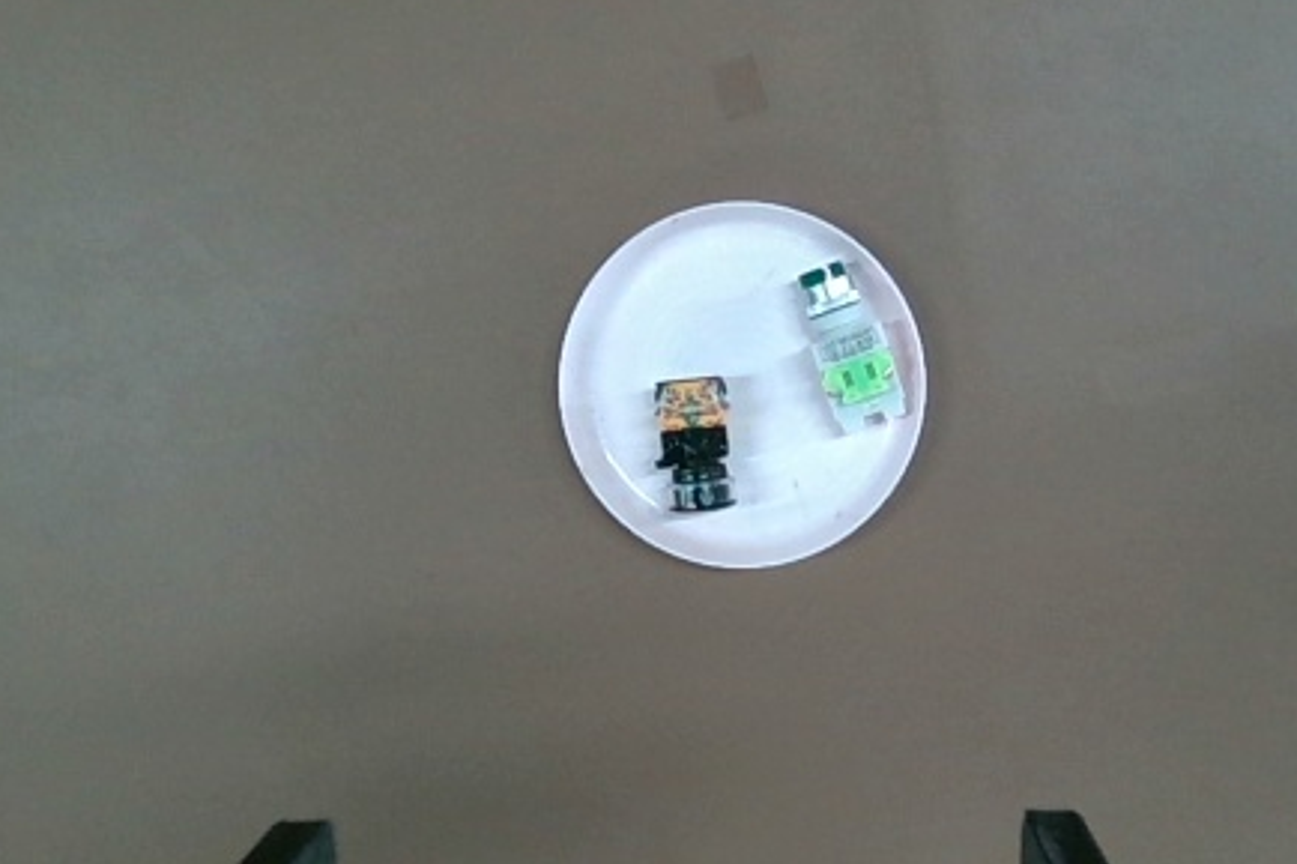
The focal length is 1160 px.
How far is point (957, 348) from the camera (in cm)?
59.4
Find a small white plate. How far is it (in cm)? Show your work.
Pixel: (700, 300)
Endpoints: (560, 385), (924, 385)
Size in pixels = 924 - 560 = 364 px
Real size ≈ 18.4 cm
Distance = focal length * real size / size in pixels = 1160 * 18.4 / 364 = 58.6 cm
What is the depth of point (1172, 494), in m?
0.59
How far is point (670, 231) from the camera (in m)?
0.59
